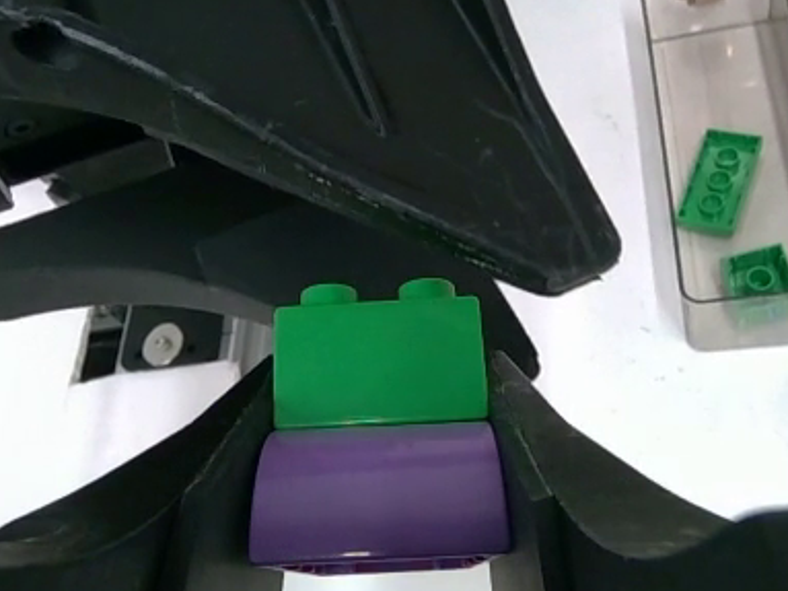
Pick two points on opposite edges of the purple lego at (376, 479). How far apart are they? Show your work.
True size ~ 1.9 cm
Edge pixels: (374, 426), (380, 570)
Apparent size = sqrt((380 - 374)**2 + (570 - 426)**2) = 144 px
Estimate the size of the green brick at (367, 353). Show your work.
True size ~ 3.1 cm
Edge pixels: (274, 358), (482, 349)
Apparent size = sqrt((482 - 274)**2 + (358 - 349)**2) = 208 px
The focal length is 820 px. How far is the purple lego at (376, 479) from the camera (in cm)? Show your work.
Distance from the camera = focal length * true size / apparent size = 820 * 1.9 / 144 = 10.8 cm
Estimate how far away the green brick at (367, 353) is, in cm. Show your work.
Distance from the camera = focal length * true size / apparent size = 820 * 3.1 / 208 = 12.2 cm
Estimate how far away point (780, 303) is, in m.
0.37
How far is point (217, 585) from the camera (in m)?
0.09
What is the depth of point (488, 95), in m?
0.12
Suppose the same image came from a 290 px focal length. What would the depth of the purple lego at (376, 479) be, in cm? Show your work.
Distance from the camera = focal length * true size / apparent size = 290 * 1.9 / 144 = 3.8 cm
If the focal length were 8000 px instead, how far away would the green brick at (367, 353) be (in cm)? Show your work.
Distance from the camera = focal length * true size / apparent size = 8000 * 3.1 / 208 = 119.2 cm
